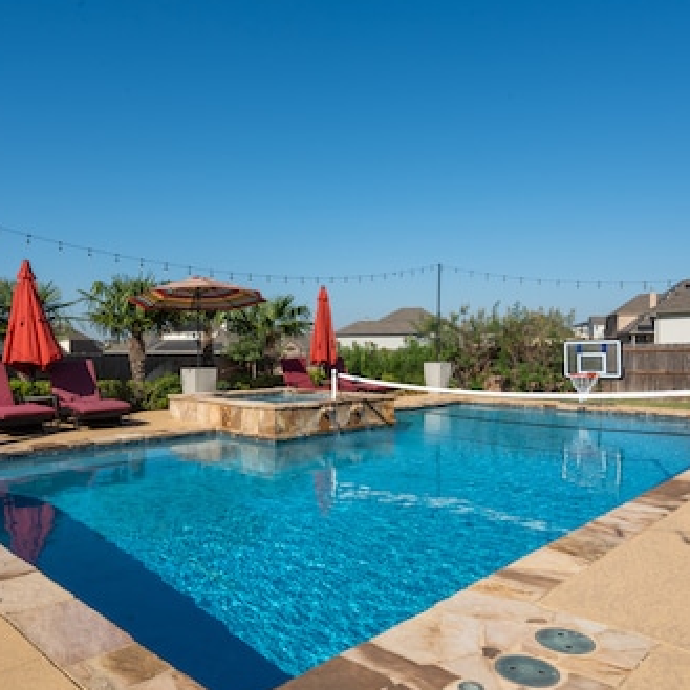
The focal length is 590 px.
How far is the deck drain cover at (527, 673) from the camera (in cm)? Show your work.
Endpoints: (494, 665), (561, 678)
Actual span ≈ 26.8 cm
Span in the image = √((561 - 494)² + (678 - 665)²) = 68 px
Depth = focal length × actual span / span in the image = 590 × 26.8 / 68 = 232.5 cm
